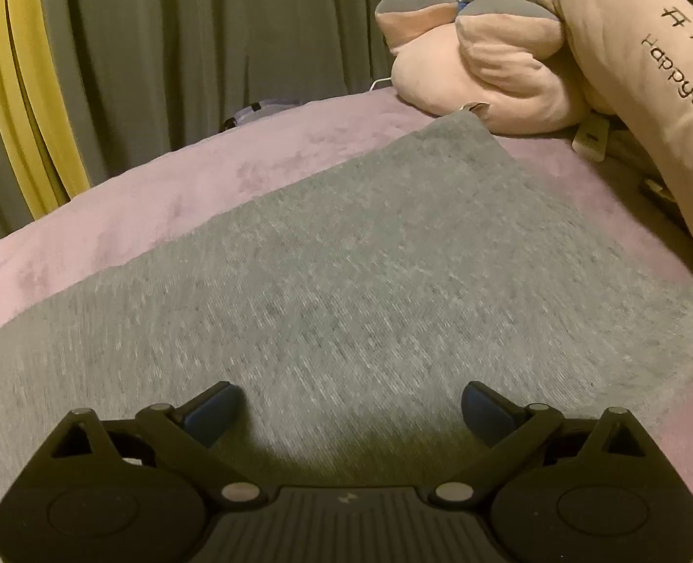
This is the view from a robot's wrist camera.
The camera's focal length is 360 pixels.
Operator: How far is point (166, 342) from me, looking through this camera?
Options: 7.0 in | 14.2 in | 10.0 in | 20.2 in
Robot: 7.0 in
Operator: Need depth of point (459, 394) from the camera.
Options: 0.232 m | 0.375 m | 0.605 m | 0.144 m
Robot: 0.144 m
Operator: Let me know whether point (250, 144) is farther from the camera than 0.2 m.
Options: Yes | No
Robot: Yes
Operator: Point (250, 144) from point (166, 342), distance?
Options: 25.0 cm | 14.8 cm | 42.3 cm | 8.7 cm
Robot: 25.0 cm
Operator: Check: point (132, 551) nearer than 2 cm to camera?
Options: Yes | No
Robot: No
